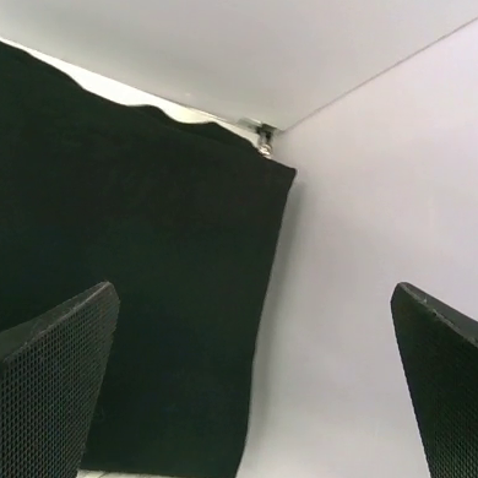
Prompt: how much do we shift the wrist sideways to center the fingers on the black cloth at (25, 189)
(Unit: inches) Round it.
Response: 6 in left.

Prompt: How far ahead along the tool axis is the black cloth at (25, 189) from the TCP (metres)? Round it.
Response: Something like 0.13 m.

